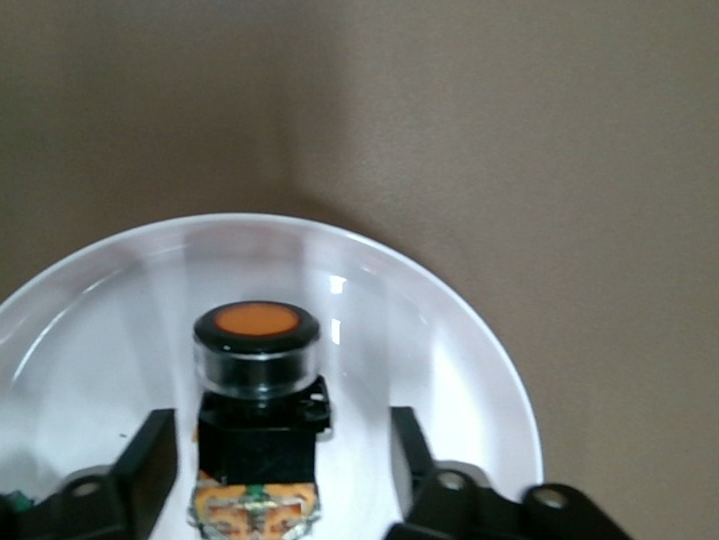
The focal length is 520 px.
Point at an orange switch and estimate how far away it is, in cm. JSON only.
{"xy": [256, 380], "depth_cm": 12.7}
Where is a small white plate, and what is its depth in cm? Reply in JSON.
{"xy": [47, 320], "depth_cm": 14.7}
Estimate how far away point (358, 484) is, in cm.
16.7
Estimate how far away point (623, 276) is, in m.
0.170
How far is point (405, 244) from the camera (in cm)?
16.2
